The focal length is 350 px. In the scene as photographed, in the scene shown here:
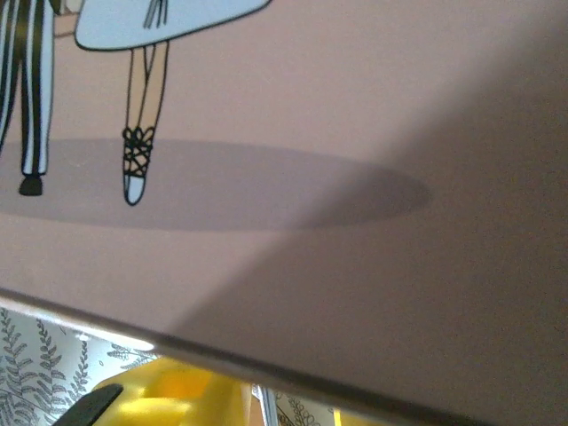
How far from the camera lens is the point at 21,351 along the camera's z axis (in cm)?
19.3

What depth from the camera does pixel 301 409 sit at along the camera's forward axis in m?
0.12

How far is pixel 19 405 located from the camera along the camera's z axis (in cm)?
19.1

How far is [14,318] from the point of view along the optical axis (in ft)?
0.65

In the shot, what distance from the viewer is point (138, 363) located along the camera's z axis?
15.7 centimetres

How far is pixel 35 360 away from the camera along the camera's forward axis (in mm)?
188

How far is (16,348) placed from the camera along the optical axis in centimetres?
19.5

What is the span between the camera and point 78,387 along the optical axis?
0.566 ft
